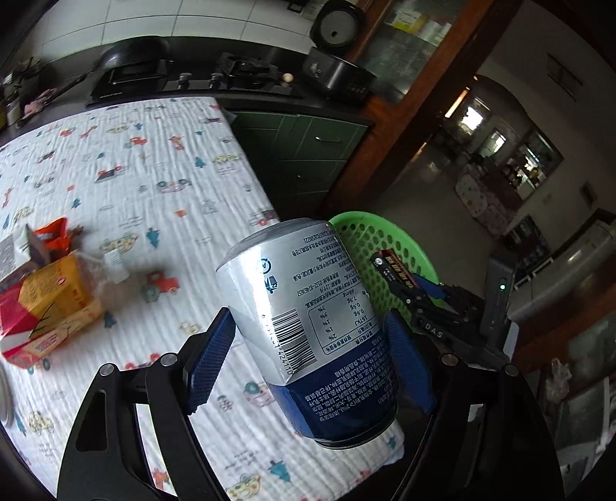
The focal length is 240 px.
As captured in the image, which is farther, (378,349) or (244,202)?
(244,202)

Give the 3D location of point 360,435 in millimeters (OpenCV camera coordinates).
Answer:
(23, 87, 84)

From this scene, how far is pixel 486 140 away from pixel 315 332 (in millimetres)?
5924

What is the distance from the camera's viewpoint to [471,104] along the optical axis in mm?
3808

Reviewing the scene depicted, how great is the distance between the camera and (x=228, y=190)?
12.65 inches

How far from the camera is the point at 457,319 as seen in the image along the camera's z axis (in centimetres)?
20.4

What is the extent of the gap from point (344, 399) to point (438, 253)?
218.1 centimetres

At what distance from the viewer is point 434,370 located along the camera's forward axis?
68 mm

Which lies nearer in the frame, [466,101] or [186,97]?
[186,97]

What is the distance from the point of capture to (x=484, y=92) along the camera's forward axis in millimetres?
3418

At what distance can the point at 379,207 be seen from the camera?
1.938m

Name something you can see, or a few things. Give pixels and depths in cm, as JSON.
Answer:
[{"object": "glue box", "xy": [396, 273], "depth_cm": 28.8}, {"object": "basket", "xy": [357, 231], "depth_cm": 46.5}, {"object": "cloth-covered table", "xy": [153, 162], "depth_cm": 29.2}, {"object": "black stove", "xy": [200, 77], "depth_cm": 58.6}, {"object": "rice cooker", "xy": [335, 69], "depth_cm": 75.2}]

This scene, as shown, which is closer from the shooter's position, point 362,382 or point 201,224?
point 362,382

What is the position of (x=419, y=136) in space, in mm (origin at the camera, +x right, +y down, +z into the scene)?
(535, -552, 987)

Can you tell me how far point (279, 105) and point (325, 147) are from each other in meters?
0.324

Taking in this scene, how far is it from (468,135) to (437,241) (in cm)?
408.5

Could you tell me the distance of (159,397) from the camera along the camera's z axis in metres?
0.052

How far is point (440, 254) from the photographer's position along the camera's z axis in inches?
77.18
